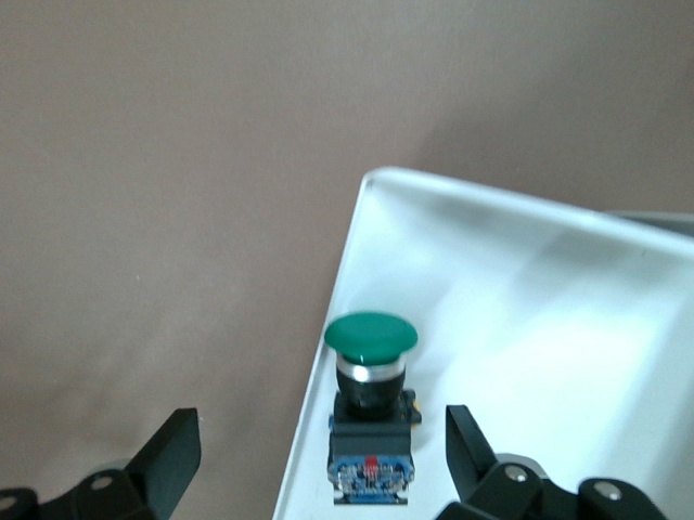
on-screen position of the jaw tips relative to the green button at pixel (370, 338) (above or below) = Below
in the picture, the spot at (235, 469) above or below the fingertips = Below
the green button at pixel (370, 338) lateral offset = Right 2 cm
